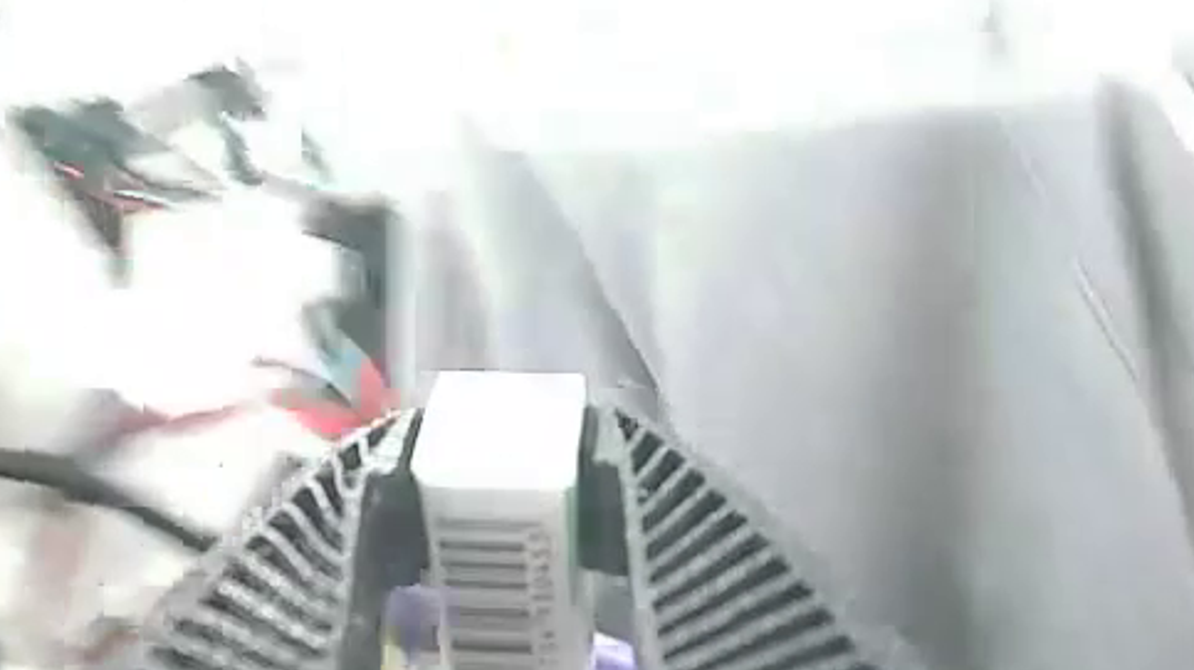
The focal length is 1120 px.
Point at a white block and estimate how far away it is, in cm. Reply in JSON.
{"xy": [508, 626], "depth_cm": 12.8}
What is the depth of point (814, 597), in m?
0.095
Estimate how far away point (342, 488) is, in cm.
11.4
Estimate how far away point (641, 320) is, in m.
0.539
